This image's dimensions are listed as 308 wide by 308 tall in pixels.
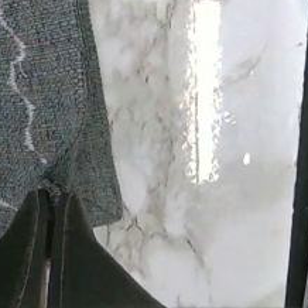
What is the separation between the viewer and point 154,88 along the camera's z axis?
178mm

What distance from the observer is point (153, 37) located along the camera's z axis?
0.173 m

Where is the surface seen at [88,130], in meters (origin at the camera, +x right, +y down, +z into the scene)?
(-0.021, -0.008, 0.177)

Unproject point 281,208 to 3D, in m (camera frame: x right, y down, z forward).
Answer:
(0.043, 0.019, 0.198)

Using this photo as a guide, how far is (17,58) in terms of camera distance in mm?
166

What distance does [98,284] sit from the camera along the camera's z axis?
0.280 feet

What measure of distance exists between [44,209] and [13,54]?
6.1 centimetres

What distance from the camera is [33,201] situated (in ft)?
0.436

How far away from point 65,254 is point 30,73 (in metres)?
0.085

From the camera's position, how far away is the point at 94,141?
0.586 ft

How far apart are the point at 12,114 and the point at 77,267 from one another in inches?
3.56

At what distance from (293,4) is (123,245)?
9.6cm

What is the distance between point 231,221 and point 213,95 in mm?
45

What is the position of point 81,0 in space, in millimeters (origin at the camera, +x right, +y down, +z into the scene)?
(-22, -46, 164)

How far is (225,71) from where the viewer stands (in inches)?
7.08

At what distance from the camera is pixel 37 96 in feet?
0.557

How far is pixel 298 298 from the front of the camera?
0.211m

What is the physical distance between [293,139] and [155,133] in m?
0.046
